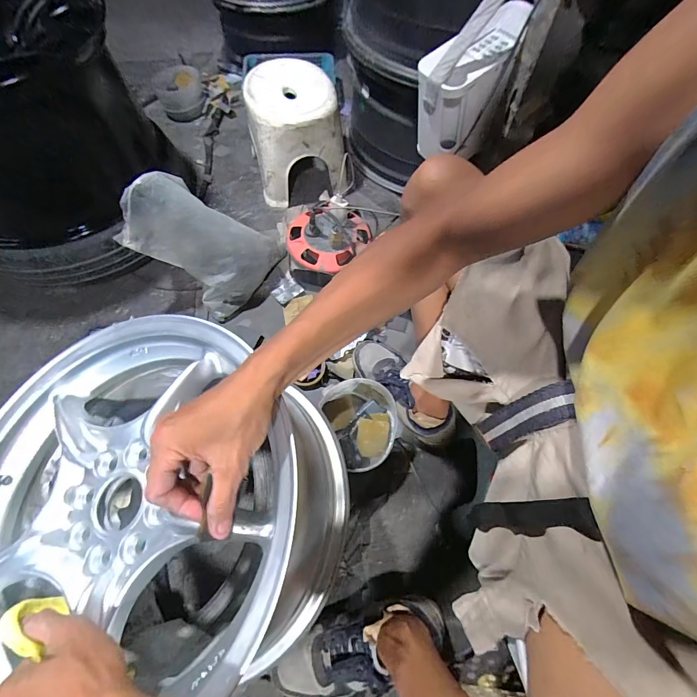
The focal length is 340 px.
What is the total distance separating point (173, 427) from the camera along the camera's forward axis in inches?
10.54

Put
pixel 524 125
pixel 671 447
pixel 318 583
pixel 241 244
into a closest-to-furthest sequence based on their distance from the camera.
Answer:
1. pixel 671 447
2. pixel 318 583
3. pixel 524 125
4. pixel 241 244

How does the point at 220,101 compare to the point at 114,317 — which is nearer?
the point at 114,317

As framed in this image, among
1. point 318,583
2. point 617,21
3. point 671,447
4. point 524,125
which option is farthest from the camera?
point 524,125

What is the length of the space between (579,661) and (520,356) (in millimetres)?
282

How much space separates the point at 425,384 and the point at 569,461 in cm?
21.7

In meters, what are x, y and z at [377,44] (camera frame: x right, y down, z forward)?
(0.062, -0.641, 0.722)

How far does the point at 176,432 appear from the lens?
267 millimetres

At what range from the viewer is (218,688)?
245 millimetres

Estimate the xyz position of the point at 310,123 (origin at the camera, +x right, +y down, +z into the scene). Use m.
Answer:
(-0.090, -0.525, 0.800)

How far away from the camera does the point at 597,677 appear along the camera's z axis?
251mm

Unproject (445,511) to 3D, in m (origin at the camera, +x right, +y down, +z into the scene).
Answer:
(0.180, 0.305, 0.641)

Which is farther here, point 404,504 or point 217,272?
point 217,272

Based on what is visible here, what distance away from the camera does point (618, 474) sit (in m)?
0.264

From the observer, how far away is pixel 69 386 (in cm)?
43.3

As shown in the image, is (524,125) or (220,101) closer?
(524,125)

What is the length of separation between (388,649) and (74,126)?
3.513 ft

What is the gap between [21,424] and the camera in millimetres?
418

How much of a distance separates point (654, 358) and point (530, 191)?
15.5 centimetres

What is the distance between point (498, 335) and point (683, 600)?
0.307 m

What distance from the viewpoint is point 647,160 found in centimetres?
20.1

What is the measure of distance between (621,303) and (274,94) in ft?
2.913

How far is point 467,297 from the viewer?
1.519 feet
